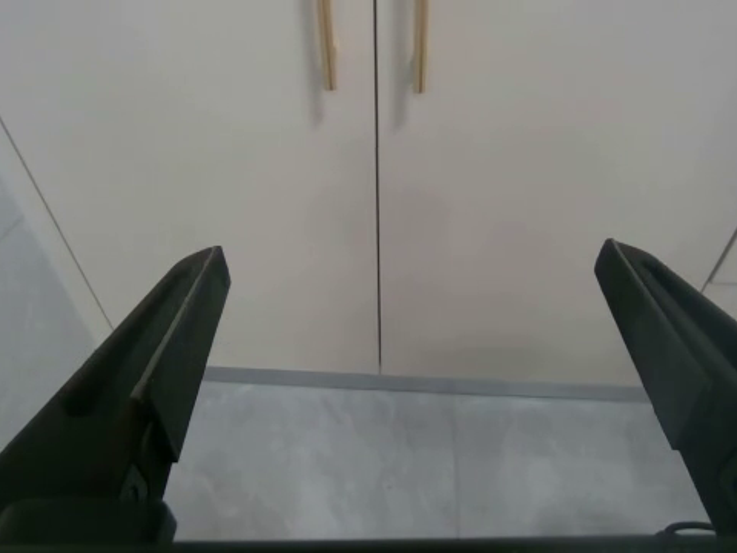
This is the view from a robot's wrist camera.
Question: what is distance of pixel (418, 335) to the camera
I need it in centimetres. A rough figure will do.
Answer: about 67 centimetres

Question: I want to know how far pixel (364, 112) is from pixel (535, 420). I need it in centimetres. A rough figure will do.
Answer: about 56 centimetres

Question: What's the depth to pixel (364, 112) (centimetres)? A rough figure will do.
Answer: about 47 centimetres

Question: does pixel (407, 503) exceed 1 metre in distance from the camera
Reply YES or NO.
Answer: NO

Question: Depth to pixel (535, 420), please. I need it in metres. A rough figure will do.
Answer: about 0.78 metres

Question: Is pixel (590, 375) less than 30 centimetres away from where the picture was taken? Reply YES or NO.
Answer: NO

